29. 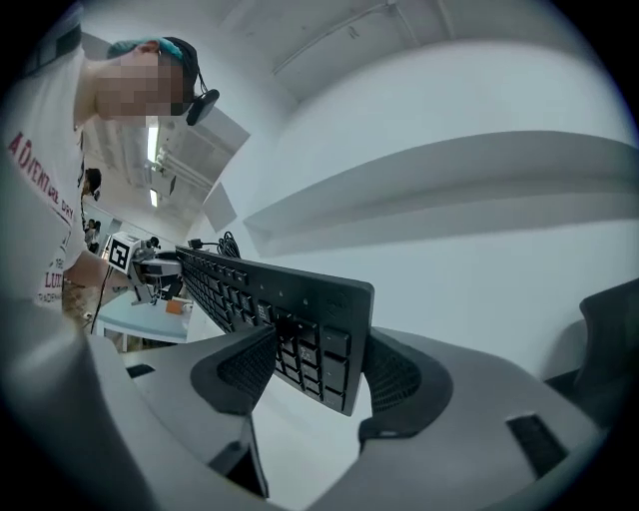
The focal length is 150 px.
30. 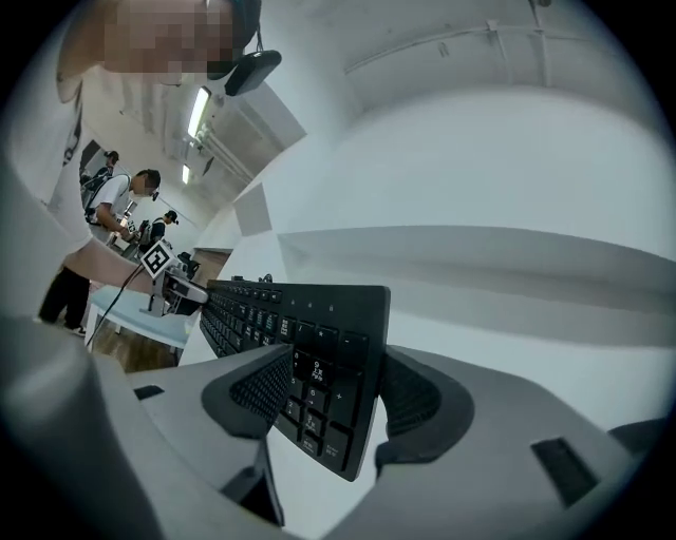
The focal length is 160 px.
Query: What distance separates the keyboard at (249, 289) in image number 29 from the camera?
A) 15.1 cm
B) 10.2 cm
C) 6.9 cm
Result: B)
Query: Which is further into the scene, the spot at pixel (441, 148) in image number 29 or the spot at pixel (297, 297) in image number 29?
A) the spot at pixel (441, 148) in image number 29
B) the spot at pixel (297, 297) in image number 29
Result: A)
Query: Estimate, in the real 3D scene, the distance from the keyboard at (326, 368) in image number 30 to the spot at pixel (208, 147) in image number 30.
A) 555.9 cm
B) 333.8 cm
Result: B)
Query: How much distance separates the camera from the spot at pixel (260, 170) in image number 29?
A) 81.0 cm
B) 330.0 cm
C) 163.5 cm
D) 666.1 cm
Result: A)
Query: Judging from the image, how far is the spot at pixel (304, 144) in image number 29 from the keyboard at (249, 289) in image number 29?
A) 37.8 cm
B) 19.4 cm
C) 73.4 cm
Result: C)
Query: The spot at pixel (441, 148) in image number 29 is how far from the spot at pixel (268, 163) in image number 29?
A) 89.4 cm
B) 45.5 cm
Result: A)
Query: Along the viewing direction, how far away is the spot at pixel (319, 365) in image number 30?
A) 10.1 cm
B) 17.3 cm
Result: A)
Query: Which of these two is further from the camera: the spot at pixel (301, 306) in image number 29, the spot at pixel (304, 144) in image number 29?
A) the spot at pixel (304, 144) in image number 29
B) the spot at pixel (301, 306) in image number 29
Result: A)
